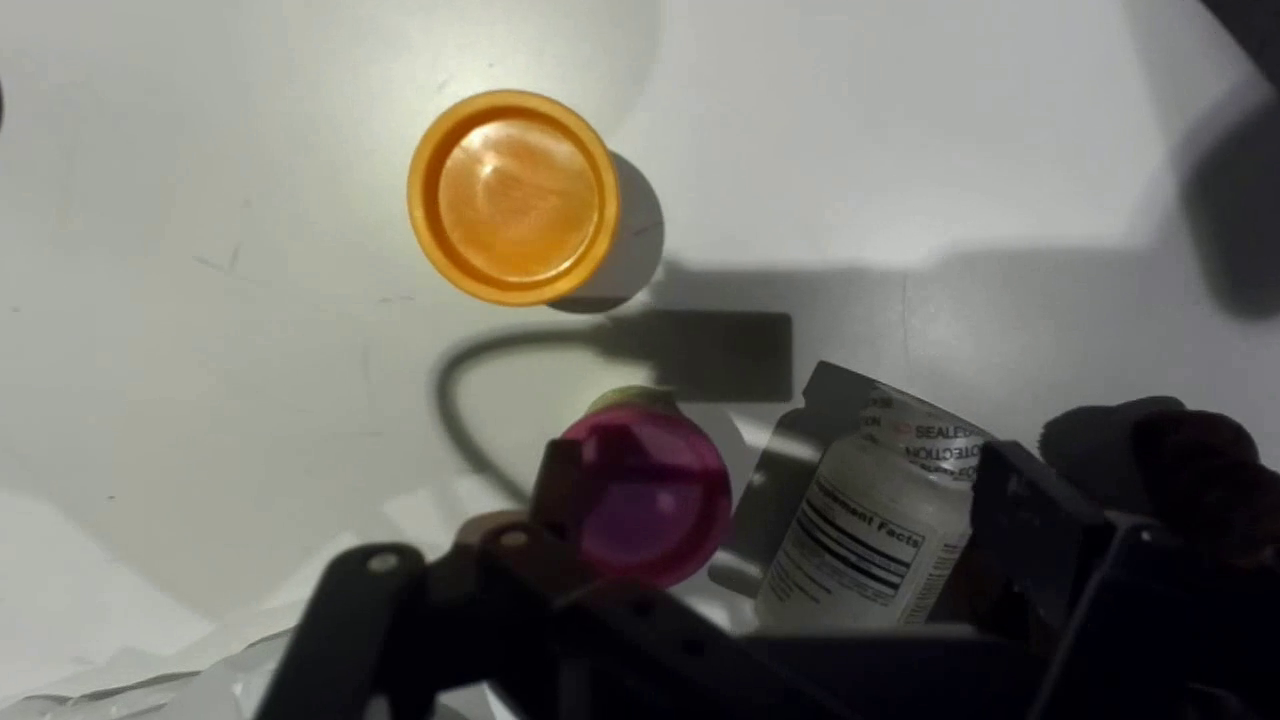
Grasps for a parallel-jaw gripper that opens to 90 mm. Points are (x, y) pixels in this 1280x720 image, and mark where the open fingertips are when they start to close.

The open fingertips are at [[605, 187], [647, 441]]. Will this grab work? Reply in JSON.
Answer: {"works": false, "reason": "finger_hits_object"}

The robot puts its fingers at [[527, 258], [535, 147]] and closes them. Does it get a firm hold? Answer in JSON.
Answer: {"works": false, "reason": "too_narrow"}

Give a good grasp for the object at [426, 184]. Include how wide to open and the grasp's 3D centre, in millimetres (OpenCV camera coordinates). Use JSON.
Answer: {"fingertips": [[516, 331], [548, 66]], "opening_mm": 72, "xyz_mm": [-31, -44, 201]}

